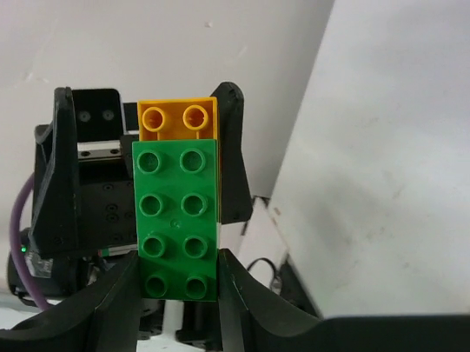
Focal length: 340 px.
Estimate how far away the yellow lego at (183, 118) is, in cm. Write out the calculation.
Actual size ≈ 3.1 cm
Opposite edges: (138, 119), (217, 118)
Size in pixels = sqrt((217 - 138)^2 + (119 - 118)^2) = 79 px
Distance = focal length * actual size / size in pixels = 340 * 3.1 / 79 = 13.3 cm
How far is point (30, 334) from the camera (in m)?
0.060
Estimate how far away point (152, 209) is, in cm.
13.1
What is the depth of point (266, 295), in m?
0.091
